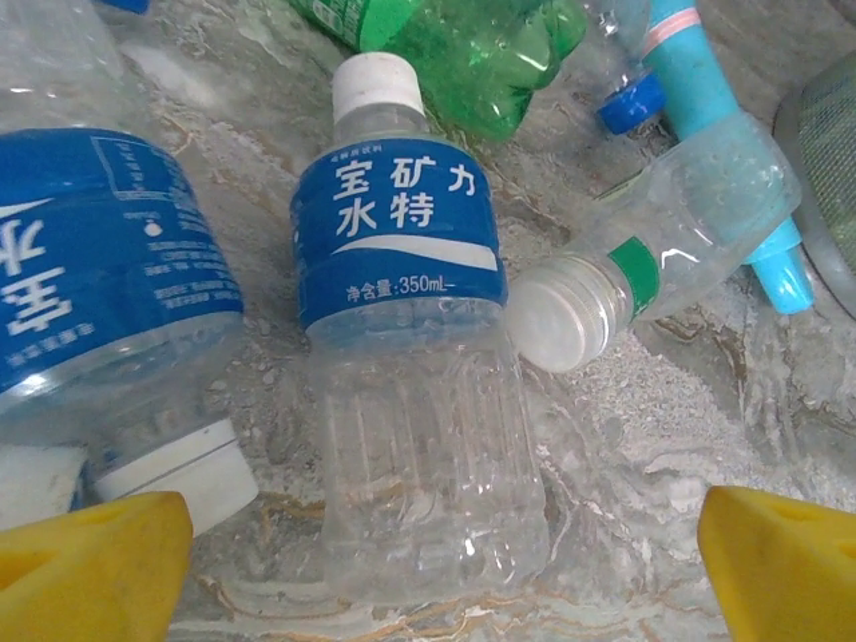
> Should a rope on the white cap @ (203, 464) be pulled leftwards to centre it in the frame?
no
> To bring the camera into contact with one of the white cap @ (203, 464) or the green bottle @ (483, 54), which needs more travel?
the green bottle
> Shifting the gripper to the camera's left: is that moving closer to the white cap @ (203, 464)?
yes
